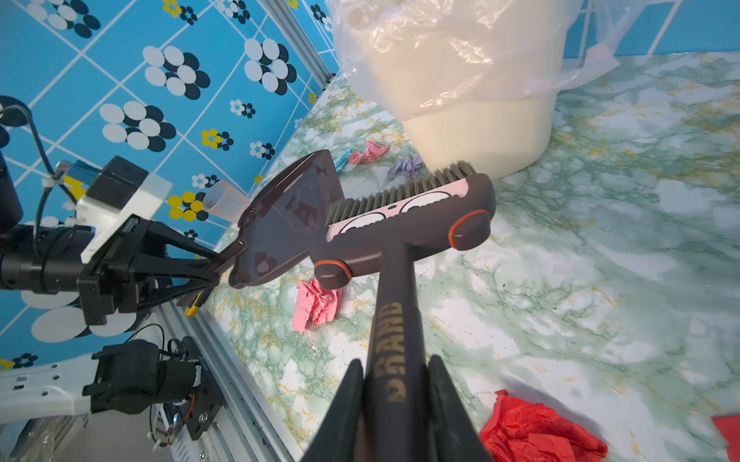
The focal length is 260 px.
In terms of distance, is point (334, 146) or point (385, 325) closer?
point (385, 325)

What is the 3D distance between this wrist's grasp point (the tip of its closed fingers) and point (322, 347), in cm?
36.2

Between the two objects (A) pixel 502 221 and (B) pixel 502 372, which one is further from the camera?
(A) pixel 502 221

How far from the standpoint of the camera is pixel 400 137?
54.8 cm

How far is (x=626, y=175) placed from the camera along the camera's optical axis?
328 millimetres

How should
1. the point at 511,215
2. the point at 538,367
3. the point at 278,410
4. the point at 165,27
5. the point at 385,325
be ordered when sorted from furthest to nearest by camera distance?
the point at 165,27
the point at 278,410
the point at 511,215
the point at 538,367
the point at 385,325

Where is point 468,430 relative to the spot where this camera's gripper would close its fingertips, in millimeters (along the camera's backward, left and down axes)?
(34, -19, -5)

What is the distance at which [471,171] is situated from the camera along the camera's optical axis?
178 mm

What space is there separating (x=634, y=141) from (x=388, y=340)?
0.430m

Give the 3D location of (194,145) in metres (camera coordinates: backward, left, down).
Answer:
(-0.649, 0.496, -0.183)

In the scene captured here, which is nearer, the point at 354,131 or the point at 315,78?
the point at 354,131

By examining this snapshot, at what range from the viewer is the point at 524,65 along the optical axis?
0.220 metres

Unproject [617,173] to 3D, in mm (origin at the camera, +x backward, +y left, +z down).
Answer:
(-334, -291, -60)

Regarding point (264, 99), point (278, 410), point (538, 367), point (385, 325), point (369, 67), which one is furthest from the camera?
point (264, 99)

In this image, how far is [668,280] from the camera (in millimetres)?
268

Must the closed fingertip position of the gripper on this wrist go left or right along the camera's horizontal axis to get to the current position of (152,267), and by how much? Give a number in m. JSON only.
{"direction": "left", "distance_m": 0.242}

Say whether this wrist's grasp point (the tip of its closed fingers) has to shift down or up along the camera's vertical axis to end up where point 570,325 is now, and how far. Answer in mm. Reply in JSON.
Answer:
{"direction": "down", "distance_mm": 56}

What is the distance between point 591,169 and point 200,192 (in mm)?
849

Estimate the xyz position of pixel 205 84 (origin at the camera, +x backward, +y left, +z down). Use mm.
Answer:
(-633, 455, -318)

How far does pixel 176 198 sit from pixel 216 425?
0.502 metres

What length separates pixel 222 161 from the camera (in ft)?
2.325

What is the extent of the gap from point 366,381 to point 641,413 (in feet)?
1.002

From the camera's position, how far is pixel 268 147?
2.613 ft

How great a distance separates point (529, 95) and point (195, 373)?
664mm

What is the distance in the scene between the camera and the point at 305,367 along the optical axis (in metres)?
0.409

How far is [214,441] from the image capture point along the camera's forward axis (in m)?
0.421

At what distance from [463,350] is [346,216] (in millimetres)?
233
